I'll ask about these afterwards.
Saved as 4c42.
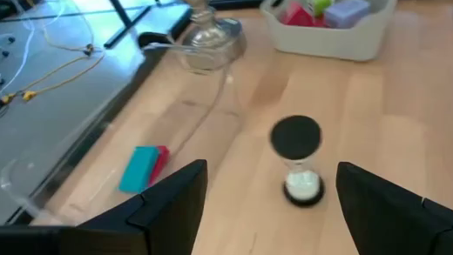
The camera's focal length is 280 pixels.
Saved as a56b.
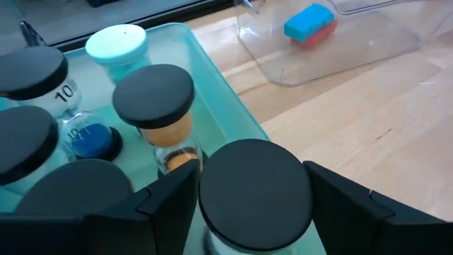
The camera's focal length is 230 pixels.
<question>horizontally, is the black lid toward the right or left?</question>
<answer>left</answer>
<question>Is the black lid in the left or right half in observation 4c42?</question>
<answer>right</answer>
